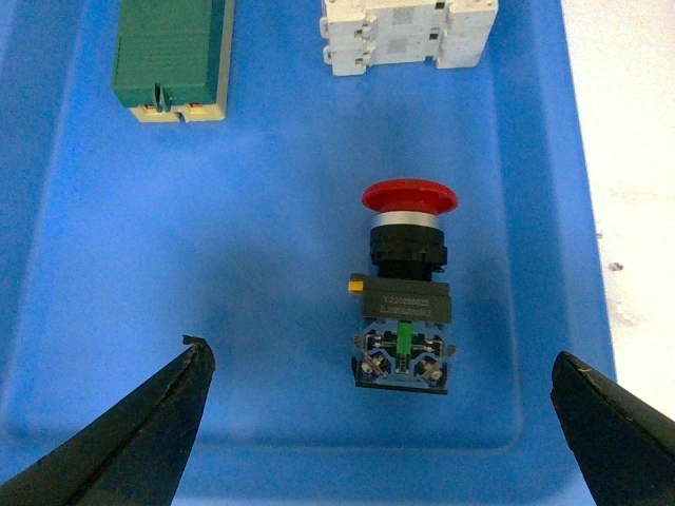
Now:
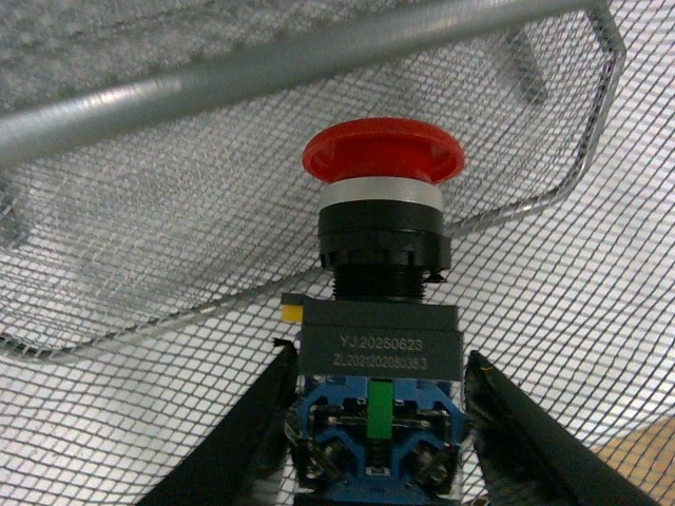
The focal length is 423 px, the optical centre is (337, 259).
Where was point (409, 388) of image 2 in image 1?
moved
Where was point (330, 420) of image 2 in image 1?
moved
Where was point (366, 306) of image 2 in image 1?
moved
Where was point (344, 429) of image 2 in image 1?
moved
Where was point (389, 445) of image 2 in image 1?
moved
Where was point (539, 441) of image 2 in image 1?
on the gripper
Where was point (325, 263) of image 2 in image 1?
moved
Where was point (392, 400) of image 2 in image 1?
moved
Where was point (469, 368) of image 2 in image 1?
on the gripper
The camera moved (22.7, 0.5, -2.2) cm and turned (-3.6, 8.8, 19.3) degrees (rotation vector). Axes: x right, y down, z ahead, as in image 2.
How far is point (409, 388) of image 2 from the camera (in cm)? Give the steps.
Same point in image 1: it moved, so can't triangulate
Estimated depth ≈ 8.4 cm
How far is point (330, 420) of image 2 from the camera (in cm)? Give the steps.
Same point in image 1: it moved, so can't triangulate
Estimated depth ≈ 8.3 cm
